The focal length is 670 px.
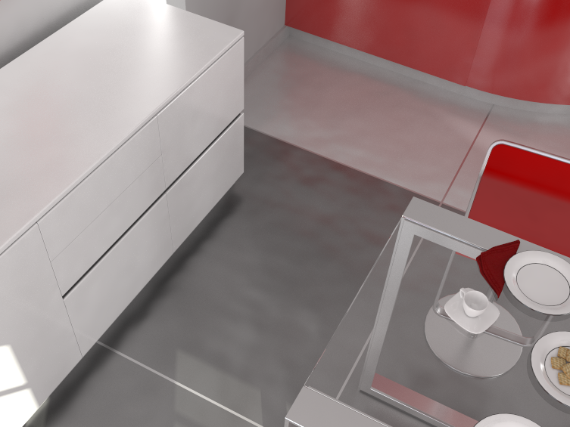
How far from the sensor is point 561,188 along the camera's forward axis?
2357 mm

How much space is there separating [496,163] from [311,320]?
1011 millimetres

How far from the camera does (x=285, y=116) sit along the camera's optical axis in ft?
12.4

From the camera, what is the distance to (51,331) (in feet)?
7.58

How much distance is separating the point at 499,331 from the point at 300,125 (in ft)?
7.47

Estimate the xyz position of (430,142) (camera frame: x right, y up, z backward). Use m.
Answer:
(0.80, 0.39, -3.69)

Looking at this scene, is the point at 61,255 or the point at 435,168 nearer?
the point at 61,255

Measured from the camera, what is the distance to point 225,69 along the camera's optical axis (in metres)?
2.73

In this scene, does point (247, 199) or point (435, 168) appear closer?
point (247, 199)

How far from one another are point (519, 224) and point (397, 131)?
1573mm

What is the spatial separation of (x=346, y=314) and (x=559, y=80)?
2.67 m

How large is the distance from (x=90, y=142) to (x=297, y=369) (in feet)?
3.89

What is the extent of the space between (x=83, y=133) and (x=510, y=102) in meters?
2.62

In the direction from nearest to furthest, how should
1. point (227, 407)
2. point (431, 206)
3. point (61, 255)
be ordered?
1. point (431, 206)
2. point (61, 255)
3. point (227, 407)

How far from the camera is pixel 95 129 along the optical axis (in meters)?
2.28

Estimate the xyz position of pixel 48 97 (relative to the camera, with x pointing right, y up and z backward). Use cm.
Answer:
(-82, 40, -238)

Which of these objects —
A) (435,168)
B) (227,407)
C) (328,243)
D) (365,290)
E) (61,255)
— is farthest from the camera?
(435,168)

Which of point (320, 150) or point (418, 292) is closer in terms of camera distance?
point (418, 292)

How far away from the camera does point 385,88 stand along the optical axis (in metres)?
4.01

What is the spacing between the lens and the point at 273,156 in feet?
11.6

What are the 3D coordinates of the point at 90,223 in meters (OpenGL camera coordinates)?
(-0.65, -0.03, -2.27)

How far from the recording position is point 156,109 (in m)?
2.37

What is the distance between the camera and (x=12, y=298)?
80.6 inches
